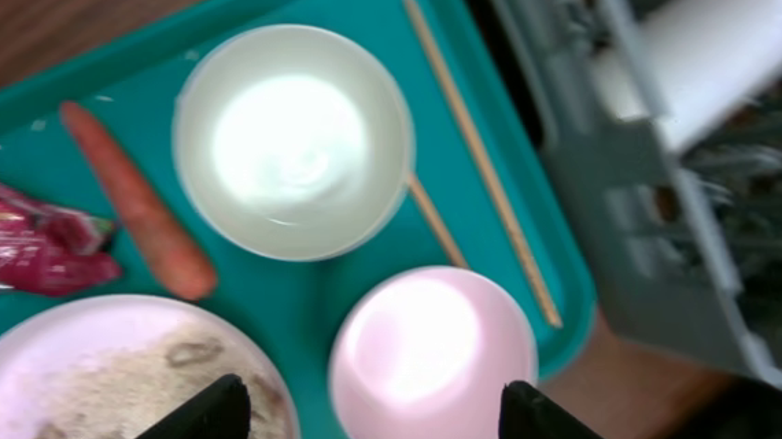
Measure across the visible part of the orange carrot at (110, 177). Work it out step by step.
Actual size ≈ 12.6 cm
Opposite edges: (60, 113), (203, 296)
Size in pixels = √((203 − 60)² + (296 − 113)²) = 232 px
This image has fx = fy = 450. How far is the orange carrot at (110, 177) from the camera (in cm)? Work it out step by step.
Depth = focal length × actual size ÷ size in pixels = 450 × 12.6 ÷ 232 = 24.4 cm
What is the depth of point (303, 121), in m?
0.26
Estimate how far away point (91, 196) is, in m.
0.25
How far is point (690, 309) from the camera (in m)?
0.25
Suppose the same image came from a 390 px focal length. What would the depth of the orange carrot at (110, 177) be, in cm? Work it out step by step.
Depth = focal length × actual size ÷ size in pixels = 390 × 12.6 ÷ 232 = 21.2 cm
